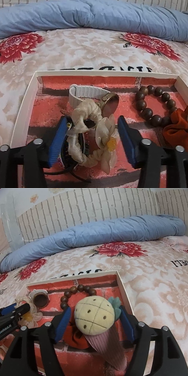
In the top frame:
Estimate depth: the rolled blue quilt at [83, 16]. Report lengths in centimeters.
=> 45.5
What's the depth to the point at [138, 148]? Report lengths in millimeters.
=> 73
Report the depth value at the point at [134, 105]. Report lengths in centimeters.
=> 20.9
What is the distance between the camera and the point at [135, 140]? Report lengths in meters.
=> 0.080
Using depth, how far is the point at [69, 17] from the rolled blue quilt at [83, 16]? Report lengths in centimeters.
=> 6.5
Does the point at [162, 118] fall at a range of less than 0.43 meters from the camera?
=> Yep
